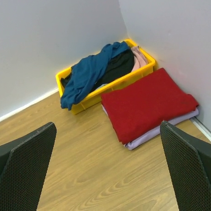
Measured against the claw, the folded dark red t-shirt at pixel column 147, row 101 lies right.
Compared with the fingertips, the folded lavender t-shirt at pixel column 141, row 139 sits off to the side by 84 mm right.
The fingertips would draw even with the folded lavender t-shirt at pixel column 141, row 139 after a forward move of 162 mm.
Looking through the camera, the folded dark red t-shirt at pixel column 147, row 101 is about 561 mm away.
